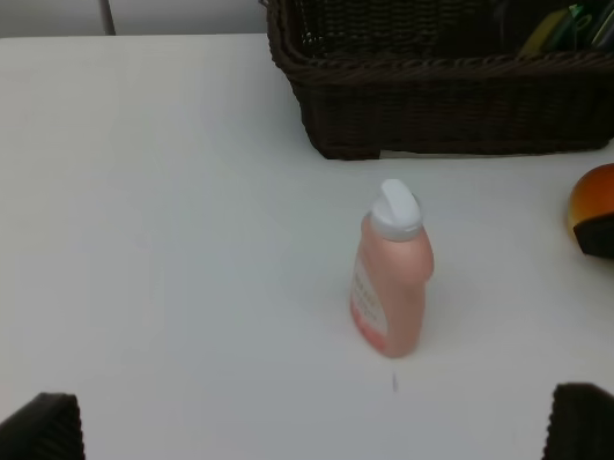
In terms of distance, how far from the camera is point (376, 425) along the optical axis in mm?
400

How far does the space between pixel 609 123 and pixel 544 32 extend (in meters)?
0.09

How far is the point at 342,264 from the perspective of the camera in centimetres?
48.2

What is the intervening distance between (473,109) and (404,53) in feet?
0.57

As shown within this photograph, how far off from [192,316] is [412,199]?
17.0 cm

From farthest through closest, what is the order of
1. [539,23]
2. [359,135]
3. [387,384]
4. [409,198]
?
[539,23] → [359,135] → [387,384] → [409,198]

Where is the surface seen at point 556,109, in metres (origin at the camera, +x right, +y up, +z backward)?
(0.178, 0.086, -0.507)

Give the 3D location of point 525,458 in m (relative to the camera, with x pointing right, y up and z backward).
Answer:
(0.120, -0.125, -0.388)

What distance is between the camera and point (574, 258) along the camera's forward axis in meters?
0.49

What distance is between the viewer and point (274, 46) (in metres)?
0.49

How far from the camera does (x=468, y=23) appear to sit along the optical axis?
620 millimetres

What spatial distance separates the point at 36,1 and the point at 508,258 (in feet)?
1.63

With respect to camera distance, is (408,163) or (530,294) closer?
(530,294)

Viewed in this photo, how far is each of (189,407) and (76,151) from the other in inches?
9.81

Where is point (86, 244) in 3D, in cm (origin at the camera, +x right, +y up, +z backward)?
(-15.4, -1.0, -49.0)

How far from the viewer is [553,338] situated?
0.44 meters

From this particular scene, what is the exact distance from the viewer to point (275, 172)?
1.782 feet

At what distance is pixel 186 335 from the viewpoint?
0.44m

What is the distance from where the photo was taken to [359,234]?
50.1 centimetres

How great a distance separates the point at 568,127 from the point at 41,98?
428 mm

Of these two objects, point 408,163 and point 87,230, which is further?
point 408,163

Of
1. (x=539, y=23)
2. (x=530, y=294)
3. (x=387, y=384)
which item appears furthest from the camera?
(x=539, y=23)

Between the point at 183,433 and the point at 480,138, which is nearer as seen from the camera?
the point at 183,433
